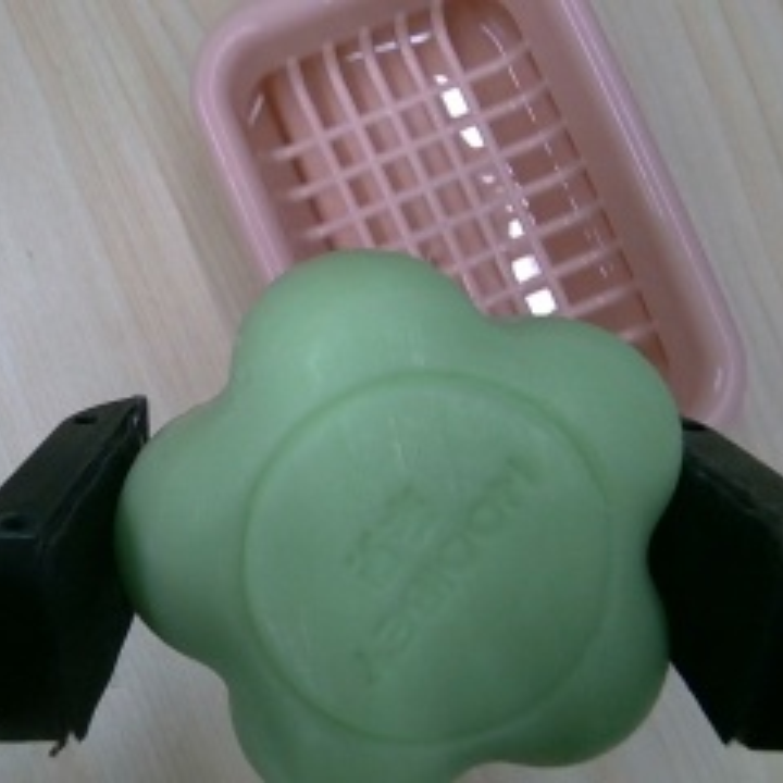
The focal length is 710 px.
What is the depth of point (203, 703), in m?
0.17
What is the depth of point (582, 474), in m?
0.07
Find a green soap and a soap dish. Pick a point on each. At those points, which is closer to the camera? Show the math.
Green soap: pixel (389, 513), depth ≈ 6.6 cm
Soap dish: pixel (425, 128), depth ≈ 15.4 cm
Compare the depths: 6.6 < 15.4
Closer: green soap
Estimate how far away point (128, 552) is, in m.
0.08
